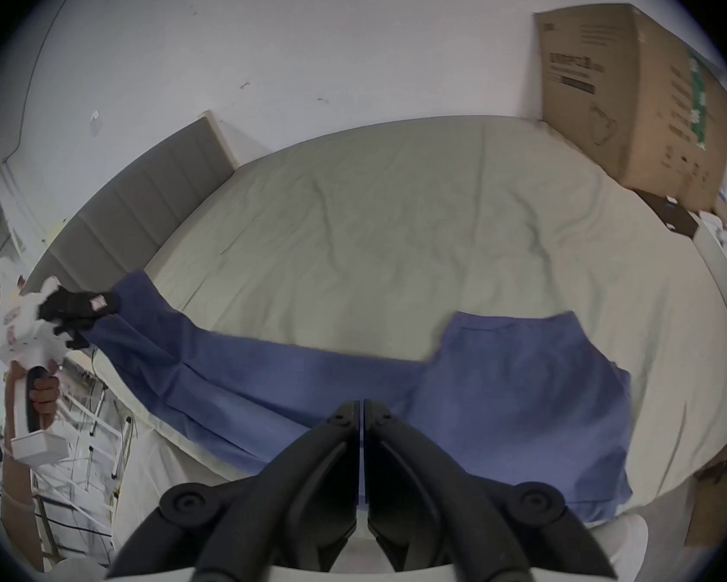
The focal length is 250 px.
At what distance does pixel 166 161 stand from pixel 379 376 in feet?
3.746

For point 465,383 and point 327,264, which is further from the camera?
point 327,264

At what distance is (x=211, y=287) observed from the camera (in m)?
0.417

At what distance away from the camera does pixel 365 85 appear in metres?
0.777

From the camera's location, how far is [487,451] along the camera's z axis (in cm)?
15.9

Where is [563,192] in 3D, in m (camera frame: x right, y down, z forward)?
(0.387, -0.195, 0.348)

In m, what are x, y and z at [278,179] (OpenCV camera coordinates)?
(-0.269, -0.359, 0.703)

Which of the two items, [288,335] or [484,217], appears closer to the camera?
[288,335]

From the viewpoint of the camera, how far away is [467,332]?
238mm

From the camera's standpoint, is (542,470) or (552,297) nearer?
(542,470)

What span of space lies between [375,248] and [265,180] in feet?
1.960

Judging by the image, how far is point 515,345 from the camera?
0.214 meters

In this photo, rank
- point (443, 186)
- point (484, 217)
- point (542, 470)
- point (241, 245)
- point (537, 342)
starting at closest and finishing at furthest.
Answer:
1. point (542, 470)
2. point (537, 342)
3. point (484, 217)
4. point (443, 186)
5. point (241, 245)

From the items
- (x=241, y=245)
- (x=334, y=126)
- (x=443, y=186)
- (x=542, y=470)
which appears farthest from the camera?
(x=334, y=126)

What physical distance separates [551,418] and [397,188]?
0.451 m

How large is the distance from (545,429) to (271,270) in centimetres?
42.6

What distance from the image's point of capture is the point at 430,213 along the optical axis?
0.382 meters

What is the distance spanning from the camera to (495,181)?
0.408 metres

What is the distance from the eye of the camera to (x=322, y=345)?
275 millimetres

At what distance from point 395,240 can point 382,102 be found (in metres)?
0.848

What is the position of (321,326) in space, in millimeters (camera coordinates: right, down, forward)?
(-51, 43, 292)

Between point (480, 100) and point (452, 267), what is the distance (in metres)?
0.930

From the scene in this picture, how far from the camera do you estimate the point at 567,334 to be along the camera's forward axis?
20.1cm
